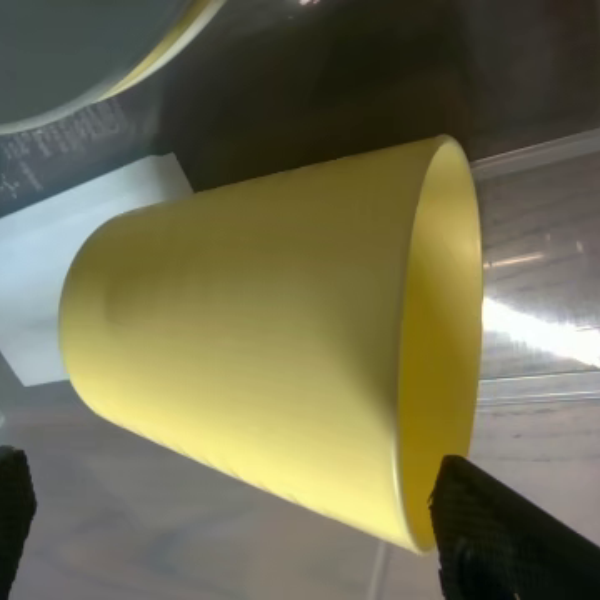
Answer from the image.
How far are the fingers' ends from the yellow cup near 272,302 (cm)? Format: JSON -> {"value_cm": 3.5}
